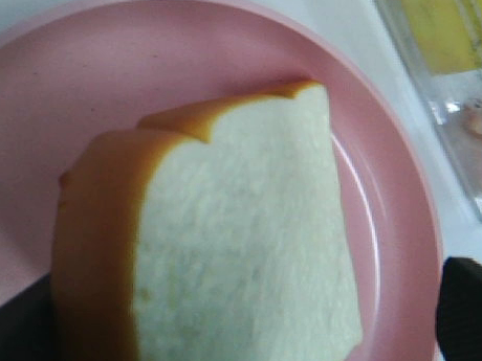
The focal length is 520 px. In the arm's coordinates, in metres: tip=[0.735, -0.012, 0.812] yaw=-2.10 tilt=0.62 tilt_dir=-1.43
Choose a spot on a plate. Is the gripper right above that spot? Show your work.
Plate: at (95, 63)
Where the gripper would land: (158, 248)
Gap right in the image: about -0.024 m
Gap up in the image: about 0.063 m
Image right, in the arm's axes = (cos(yaw), sin(yaw)) = (cos(-2.10), sin(-2.10)) = (-0.505, -0.863)
Image up, in the arm's axes = (-sin(yaw), cos(yaw)) = (0.863, -0.505)
Move = gap right * image right + gap up * image up = -0.024 * (-0.505, -0.863) + 0.063 * (0.863, -0.505) = (0.066, -0.011) m
Goal = tip + move = (0.735, -0.012) + (0.066, -0.011) = (0.801, -0.023) m
Length of the move = sqrt(0.066^2 + (-0.011)^2) = 0.067 m
Lined up (within 0.02 m)? 0.067 >= 0.02, so no
